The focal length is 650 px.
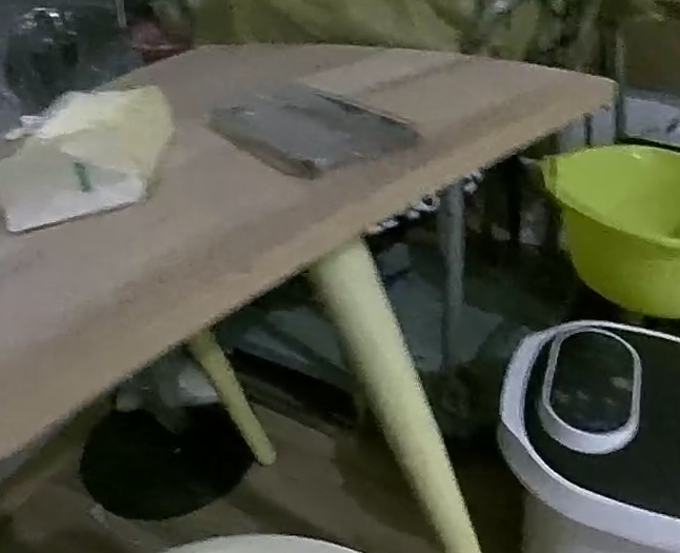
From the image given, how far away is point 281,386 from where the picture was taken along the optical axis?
1313 mm

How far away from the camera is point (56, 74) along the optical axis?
82.6 centimetres

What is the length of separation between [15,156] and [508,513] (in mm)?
875

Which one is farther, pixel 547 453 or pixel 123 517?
pixel 123 517

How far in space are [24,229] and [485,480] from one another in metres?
0.85

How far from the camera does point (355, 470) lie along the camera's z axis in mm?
1097

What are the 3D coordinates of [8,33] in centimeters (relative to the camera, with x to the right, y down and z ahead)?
(-44.5, -36.5, 77.4)

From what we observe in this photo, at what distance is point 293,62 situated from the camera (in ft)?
2.07

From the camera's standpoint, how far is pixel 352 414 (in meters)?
1.21

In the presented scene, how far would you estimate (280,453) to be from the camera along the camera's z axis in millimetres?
1152

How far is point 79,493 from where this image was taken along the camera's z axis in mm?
1128

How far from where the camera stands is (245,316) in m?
1.34

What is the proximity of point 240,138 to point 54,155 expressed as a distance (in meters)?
0.12

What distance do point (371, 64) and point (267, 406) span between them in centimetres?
85.7

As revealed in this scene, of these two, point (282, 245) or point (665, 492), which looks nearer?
point (282, 245)

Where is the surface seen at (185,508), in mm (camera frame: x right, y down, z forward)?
(-270, 399, 1048)

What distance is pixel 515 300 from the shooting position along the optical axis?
1.30 m

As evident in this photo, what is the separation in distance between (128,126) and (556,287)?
1.15 metres

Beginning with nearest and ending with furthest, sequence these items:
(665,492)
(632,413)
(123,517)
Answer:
1. (665,492)
2. (632,413)
3. (123,517)

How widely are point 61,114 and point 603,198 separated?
37.75 inches

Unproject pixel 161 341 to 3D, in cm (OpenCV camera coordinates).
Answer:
(-7.2, 2.5, 25.3)

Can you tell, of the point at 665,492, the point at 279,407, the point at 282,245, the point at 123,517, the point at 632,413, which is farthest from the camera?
the point at 279,407

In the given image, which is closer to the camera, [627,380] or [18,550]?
[627,380]
